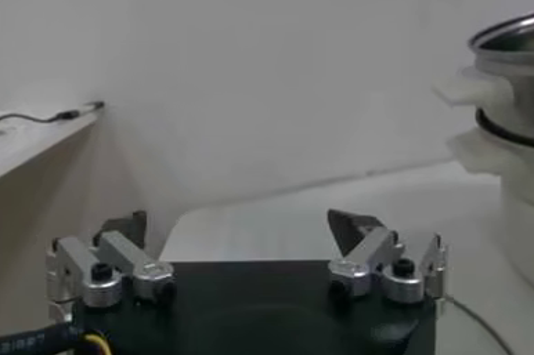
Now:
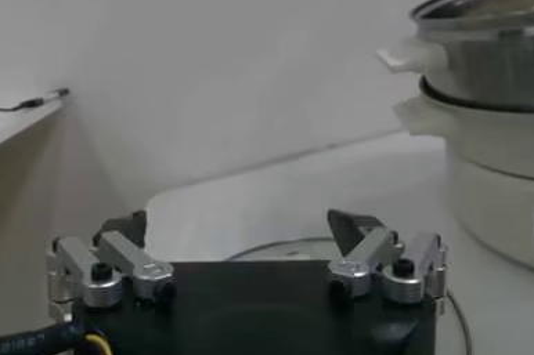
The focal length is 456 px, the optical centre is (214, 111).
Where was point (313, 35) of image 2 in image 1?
[356, 58]
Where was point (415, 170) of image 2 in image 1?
[462, 205]
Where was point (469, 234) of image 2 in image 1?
[526, 281]
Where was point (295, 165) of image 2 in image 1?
[331, 191]
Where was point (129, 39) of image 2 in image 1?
[167, 55]
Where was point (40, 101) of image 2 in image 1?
[76, 113]
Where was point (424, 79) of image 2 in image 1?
[481, 112]
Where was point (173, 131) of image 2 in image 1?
[207, 150]
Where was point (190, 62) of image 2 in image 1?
[227, 81]
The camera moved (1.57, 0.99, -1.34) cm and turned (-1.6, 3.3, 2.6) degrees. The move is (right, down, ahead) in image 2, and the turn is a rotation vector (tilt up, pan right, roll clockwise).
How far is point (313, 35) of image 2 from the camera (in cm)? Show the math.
Same point in image 1: (356, 58)
Lens distortion: small
Corrected for the turn = (356, 58) rotated by (1.6, -3.3, -2.6) degrees = (325, 40)
Disparity in x = 325 − 313 = 12 px
Pixels from centre = 325 − 214 = 111 px
Depth = (focal length × move right − pixels from centre × move ahead) / disparity = (456 × 1.57 − 111 × (-1.34)) / 12 = (715.92 − (-148.74)) / 12 = 864.66 / 12 = 72.1 cm
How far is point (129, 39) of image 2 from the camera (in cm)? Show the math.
Same point in image 1: (167, 55)
Lens distortion: small
Corrected for the turn = (167, 55) rotated by (1.6, -3.3, -2.6) degrees = (137, 44)
Disparity in x = 137 − 129 = 8 px, too small to triangulate
Estimated depth ≈ 73.9 cm
